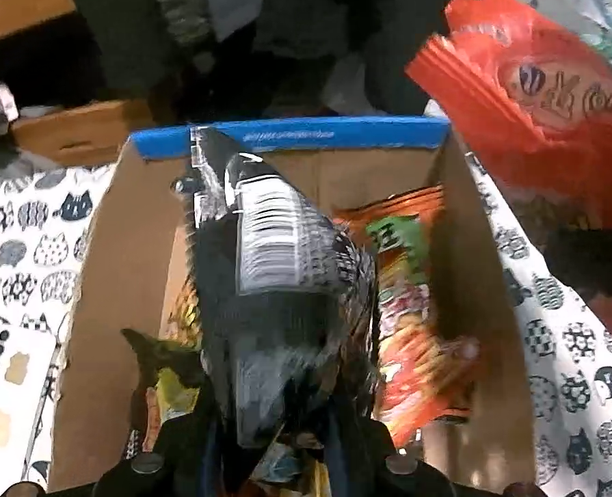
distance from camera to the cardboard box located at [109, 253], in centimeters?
about 24.1 centimeters
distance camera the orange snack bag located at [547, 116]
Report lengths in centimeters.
about 8.0 centimeters
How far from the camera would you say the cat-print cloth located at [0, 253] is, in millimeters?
about 358 millimeters
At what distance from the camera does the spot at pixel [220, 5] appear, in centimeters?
about 48.5 centimeters
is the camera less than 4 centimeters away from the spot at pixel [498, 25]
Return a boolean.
false
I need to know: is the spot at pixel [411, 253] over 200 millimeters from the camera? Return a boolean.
true
